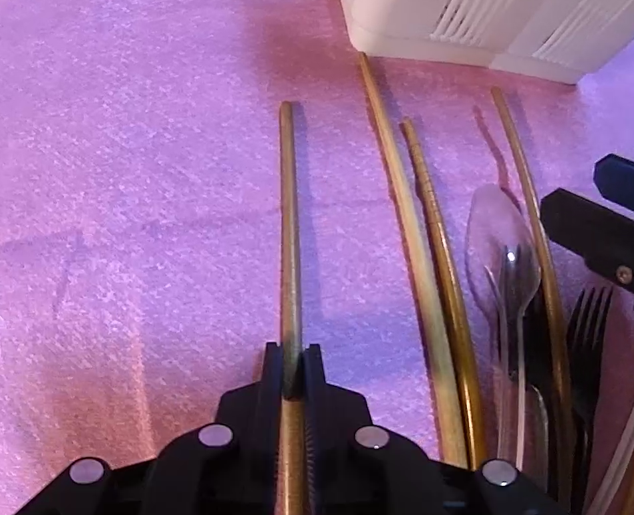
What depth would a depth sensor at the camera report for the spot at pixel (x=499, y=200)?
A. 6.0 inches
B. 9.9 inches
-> A. 6.0 inches
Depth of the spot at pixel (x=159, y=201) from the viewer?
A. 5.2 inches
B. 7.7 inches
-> A. 5.2 inches
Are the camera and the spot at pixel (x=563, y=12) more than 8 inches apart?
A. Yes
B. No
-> B. No
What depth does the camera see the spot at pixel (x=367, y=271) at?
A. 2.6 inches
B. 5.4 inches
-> B. 5.4 inches
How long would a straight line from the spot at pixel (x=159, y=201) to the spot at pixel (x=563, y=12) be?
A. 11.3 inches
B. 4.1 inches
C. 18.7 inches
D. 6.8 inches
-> D. 6.8 inches
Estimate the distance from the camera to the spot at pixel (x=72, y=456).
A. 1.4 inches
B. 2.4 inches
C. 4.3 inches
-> C. 4.3 inches
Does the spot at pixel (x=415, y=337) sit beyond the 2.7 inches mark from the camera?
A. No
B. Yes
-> B. Yes
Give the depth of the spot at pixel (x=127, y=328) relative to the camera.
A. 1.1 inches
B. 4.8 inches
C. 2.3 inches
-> B. 4.8 inches
